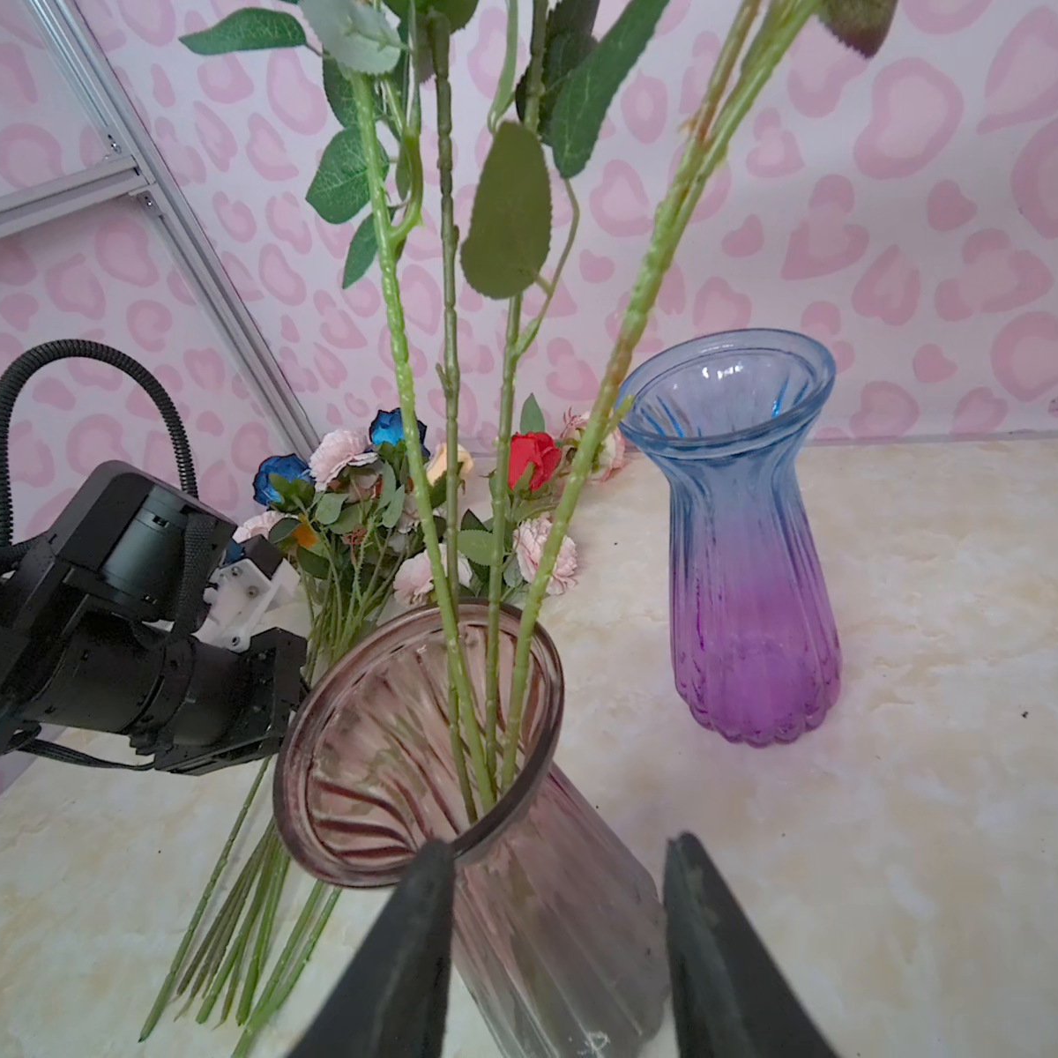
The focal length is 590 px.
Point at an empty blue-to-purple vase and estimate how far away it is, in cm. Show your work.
Pixel: (748, 567)
Edge pixels: (726, 331), (734, 742)
Span in pixels = sqrt((734 - 726)**2 + (742 - 331)**2) = 411 px
Physical span ~ 22.6 cm
Distance from the camera = focal length * physical span / span in pixels = 590 * 22.6 / 411 = 32.4 cm
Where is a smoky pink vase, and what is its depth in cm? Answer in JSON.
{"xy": [539, 897], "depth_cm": 20.8}
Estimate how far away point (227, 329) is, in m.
0.805
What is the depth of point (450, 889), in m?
0.092
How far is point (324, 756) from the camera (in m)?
0.199
